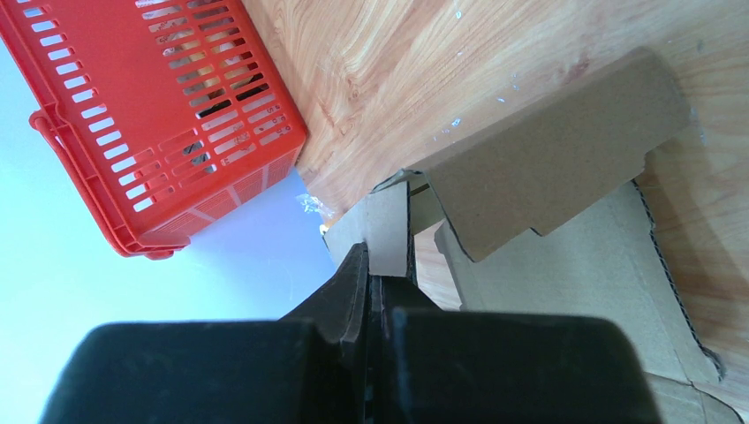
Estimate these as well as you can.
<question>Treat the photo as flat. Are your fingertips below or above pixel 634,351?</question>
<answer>In the photo, the fingertips are above pixel 634,351.</answer>
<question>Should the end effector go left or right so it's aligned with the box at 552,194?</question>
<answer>Looks like right.</answer>
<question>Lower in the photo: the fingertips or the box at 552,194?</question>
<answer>In the photo, the fingertips appear lower than the box at 552,194.</answer>
